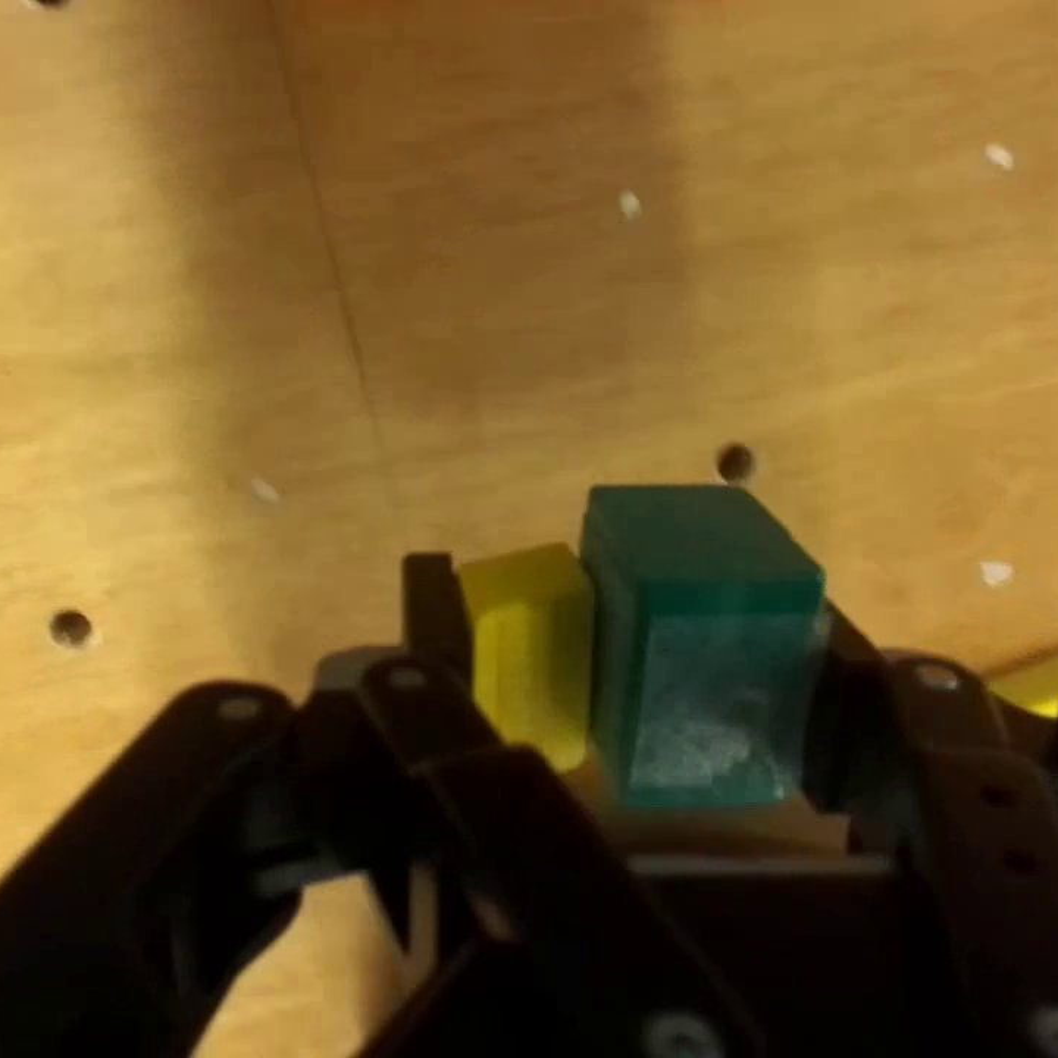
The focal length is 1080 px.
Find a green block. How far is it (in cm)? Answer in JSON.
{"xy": [706, 578], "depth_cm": 13.4}
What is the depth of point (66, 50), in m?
0.214
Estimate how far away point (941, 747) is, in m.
0.105
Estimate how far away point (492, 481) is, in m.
0.250
